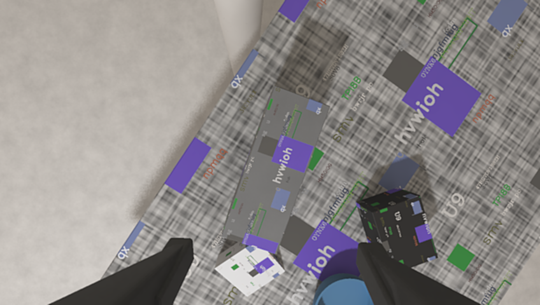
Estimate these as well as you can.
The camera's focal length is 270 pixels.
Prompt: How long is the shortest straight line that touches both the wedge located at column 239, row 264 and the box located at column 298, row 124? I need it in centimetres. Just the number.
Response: 1.5

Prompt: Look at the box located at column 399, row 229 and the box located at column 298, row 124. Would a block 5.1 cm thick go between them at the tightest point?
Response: Yes.

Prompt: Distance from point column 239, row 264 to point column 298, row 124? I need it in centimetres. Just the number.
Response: 20.6

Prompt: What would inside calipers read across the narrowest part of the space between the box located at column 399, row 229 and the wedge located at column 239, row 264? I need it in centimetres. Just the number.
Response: 13.0

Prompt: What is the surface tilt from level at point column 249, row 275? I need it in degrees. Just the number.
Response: 27

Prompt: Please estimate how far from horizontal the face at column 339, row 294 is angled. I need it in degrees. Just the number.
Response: 0

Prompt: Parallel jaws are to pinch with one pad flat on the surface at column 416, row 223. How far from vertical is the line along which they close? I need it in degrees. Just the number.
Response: 0

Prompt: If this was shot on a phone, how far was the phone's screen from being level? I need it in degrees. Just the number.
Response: 5

